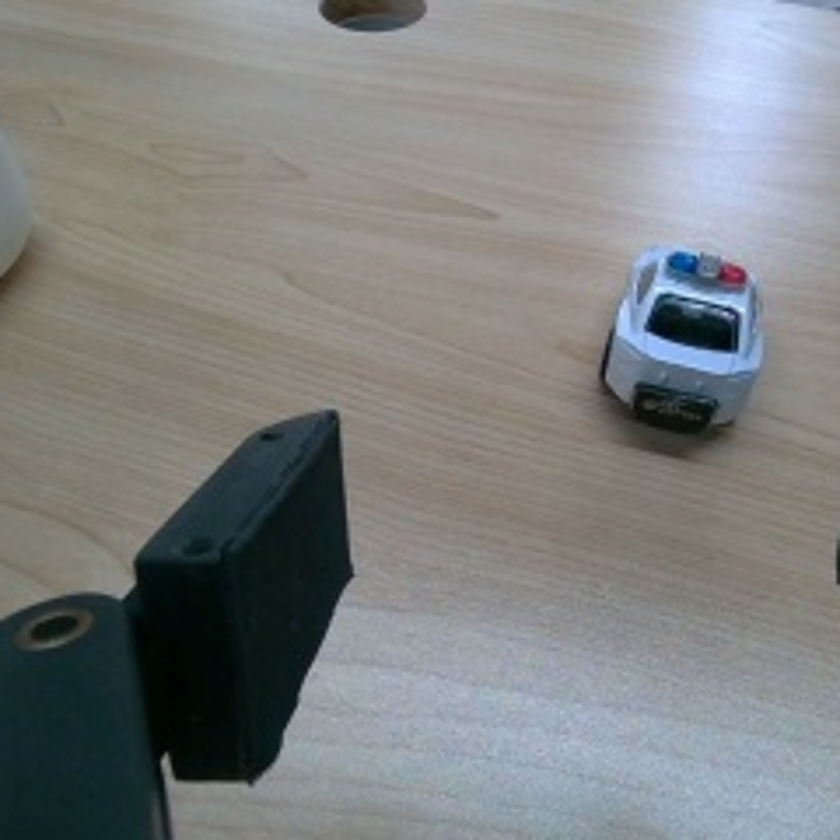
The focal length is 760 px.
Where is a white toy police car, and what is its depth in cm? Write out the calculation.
Location: (684, 344)
Edge pixels: (660, 426), (716, 257)
Span in pixels = sqrt((716 - 660)**2 + (426 - 257)**2) = 178 px
True span ~ 4.7 cm
Depth = focal length * true span / span in pixels = 760 * 4.7 / 178 = 20.1 cm
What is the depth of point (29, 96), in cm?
29.6
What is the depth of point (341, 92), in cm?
31.0
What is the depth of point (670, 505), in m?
0.199
